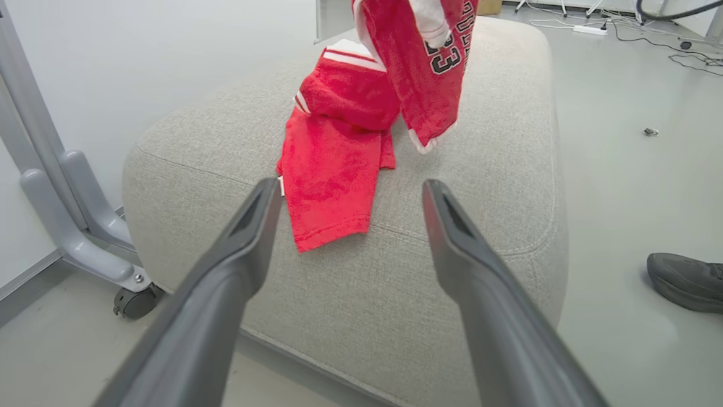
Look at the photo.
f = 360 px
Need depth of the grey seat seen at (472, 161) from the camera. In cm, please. 38 centimeters
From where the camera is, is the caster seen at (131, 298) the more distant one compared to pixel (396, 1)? Yes
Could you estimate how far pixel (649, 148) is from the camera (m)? 1.23 meters
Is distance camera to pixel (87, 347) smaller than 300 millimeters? No
